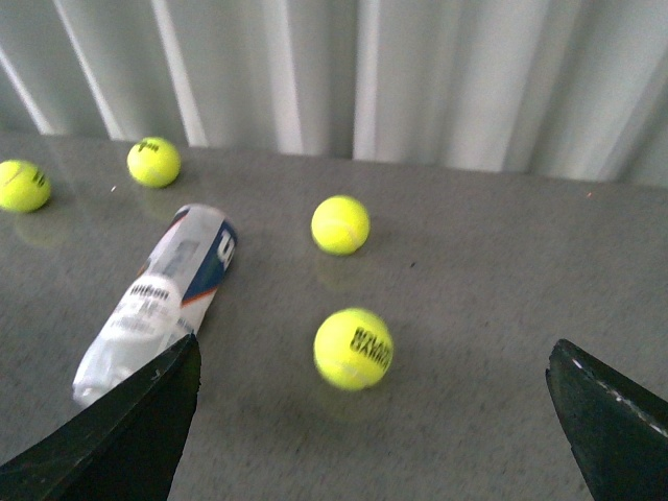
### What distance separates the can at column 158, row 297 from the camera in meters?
Around 0.358 m

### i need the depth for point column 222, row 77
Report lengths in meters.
Around 0.632 m

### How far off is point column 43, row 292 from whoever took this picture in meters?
Around 0.452 m

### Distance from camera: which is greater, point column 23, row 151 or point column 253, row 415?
Point column 23, row 151

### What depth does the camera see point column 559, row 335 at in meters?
Around 0.420 m

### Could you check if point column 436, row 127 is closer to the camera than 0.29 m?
No

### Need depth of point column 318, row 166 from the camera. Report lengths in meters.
Around 0.675 m

